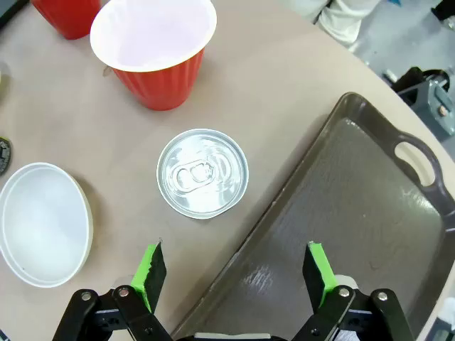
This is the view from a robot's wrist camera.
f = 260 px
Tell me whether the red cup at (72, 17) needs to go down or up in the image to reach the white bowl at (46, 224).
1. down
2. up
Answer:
1
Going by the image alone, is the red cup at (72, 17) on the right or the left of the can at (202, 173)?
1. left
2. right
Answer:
1
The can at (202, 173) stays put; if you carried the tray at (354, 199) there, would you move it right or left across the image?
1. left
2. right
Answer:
1
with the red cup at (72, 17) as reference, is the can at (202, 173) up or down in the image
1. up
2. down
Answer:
2
